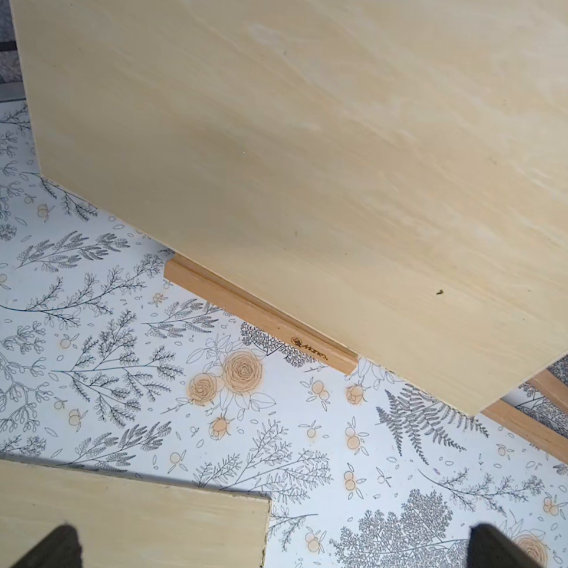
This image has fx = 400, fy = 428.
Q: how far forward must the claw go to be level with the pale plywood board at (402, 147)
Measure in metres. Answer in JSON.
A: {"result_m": 0.19}
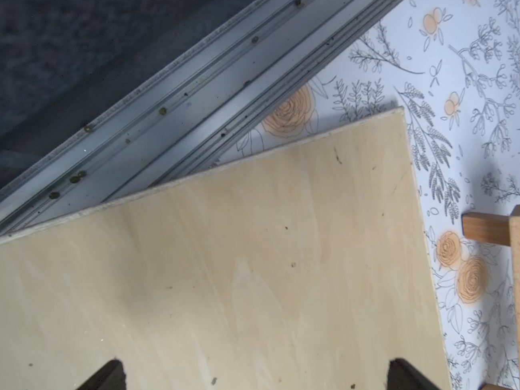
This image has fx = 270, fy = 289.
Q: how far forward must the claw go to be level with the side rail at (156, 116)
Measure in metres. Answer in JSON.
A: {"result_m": 0.13}
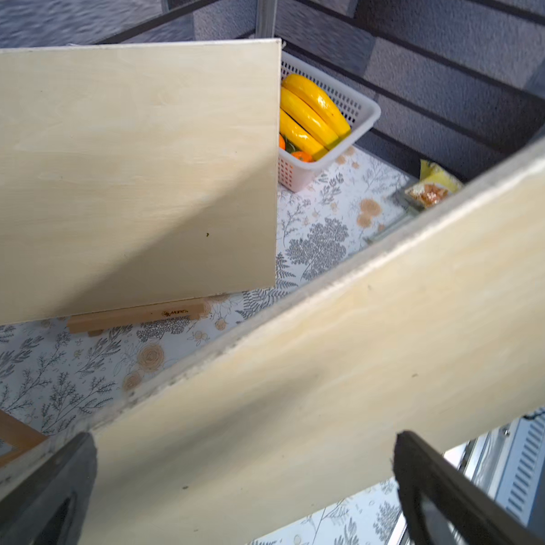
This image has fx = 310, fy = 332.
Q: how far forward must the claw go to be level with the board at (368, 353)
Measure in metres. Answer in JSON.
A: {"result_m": 0.04}
